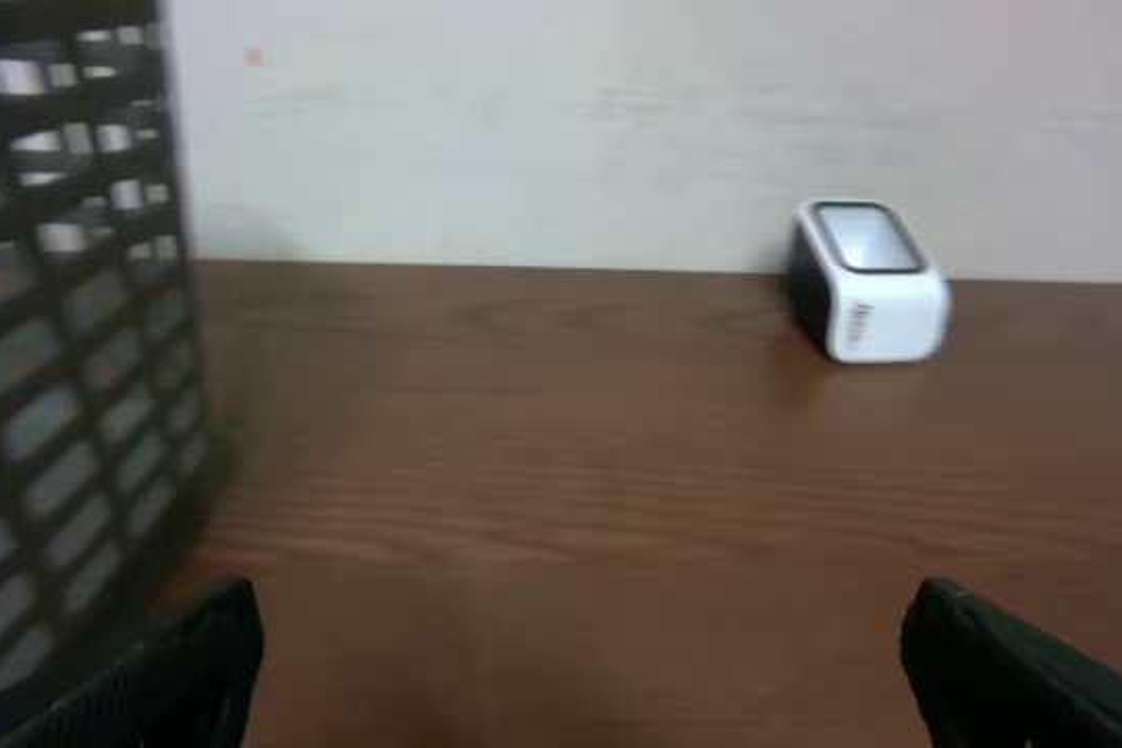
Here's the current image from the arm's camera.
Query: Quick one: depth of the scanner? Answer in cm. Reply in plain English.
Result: About 45.6 centimetres from the camera.
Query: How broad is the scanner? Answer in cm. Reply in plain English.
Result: Something like 11.9 centimetres.
